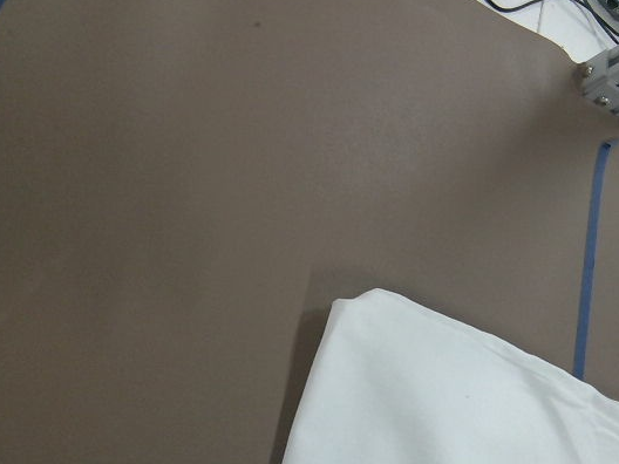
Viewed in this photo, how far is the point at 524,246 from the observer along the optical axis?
37.0 centimetres

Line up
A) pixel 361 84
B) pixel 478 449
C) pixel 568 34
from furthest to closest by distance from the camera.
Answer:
1. pixel 568 34
2. pixel 361 84
3. pixel 478 449

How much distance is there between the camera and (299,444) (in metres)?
0.271

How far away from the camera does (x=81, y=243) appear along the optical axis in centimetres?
25.4

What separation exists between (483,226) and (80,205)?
24.4 cm

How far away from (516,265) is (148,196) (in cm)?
24.0

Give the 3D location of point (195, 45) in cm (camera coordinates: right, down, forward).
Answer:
(-6.2, -10.2, 30.4)

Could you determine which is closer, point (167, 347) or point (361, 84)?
point (167, 347)

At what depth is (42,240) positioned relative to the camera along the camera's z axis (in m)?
0.247

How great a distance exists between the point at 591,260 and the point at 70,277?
13.65 inches

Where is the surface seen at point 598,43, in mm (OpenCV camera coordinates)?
(338, -220, 635)

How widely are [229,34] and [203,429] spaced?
0.701 feet

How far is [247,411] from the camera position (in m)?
0.265

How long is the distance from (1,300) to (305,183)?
16.0cm

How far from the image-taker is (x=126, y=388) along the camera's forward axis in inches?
9.66

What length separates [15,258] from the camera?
241 mm

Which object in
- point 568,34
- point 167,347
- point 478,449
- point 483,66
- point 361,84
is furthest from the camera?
point 568,34

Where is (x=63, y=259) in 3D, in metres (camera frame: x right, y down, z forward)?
(-0.111, 0.013, 0.249)

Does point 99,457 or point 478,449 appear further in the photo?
point 478,449

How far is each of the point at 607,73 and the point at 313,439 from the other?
1.128ft

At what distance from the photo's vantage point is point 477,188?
0.365 m

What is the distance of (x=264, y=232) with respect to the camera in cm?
29.3

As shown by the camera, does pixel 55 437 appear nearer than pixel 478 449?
Yes
